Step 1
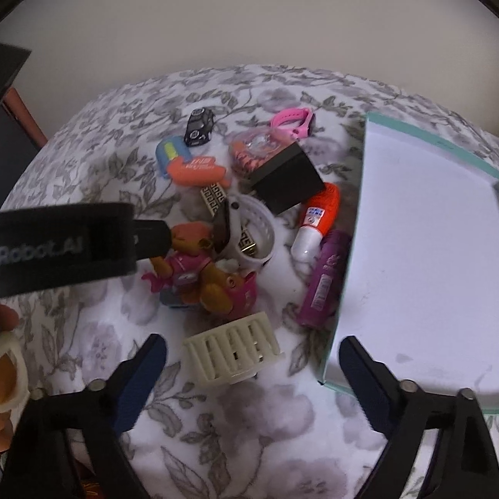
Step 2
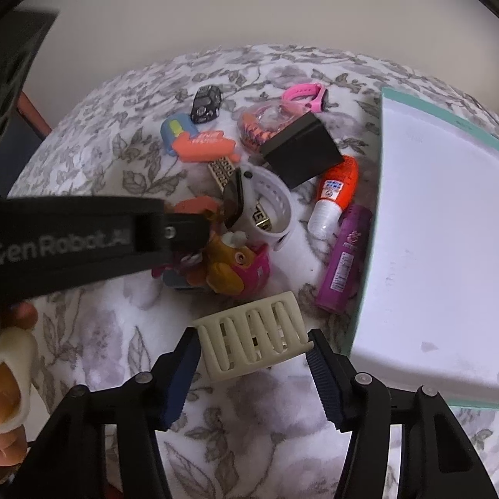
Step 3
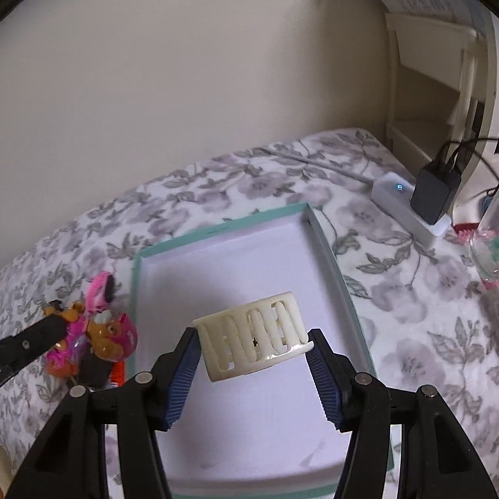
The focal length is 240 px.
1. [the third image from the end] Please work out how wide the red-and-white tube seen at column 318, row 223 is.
2.5cm
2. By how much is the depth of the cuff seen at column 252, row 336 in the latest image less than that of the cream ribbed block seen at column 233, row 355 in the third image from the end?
2.2cm
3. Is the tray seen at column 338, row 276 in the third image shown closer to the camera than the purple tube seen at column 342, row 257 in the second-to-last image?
nope
